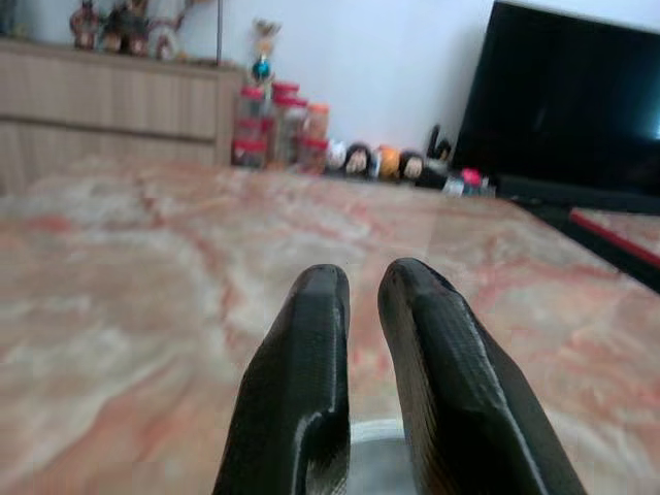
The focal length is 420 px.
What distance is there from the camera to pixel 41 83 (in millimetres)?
968

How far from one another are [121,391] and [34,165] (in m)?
1.05

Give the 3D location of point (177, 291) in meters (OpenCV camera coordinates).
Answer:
(-0.148, 0.040, 0.397)

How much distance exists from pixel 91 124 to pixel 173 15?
45.4 centimetres

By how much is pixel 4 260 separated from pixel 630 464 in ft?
1.82

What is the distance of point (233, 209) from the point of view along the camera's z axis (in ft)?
2.05

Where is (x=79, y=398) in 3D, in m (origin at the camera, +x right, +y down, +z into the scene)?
(-0.164, 0.096, 0.267)

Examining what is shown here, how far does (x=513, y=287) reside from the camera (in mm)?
512

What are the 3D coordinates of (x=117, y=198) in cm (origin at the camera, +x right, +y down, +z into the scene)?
(-31.5, -7.4, 60.3)

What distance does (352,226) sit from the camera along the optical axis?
2.060 feet

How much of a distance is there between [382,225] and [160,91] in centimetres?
69.9

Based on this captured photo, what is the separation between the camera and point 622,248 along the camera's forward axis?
0.82 m

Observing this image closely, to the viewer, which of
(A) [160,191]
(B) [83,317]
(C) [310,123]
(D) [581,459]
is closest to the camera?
(D) [581,459]

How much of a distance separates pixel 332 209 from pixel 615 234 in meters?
0.58

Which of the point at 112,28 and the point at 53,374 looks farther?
the point at 112,28

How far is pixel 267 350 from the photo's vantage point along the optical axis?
71 millimetres

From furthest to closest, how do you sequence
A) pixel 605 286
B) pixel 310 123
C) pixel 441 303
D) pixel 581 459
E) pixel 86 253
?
pixel 310 123, pixel 605 286, pixel 86 253, pixel 581 459, pixel 441 303

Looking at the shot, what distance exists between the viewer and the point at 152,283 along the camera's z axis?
40.4 centimetres

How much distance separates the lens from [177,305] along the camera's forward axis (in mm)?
375

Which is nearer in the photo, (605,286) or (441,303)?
(441,303)

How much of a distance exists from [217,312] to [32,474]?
175 millimetres

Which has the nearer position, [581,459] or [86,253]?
[581,459]

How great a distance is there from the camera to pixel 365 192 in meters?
0.84
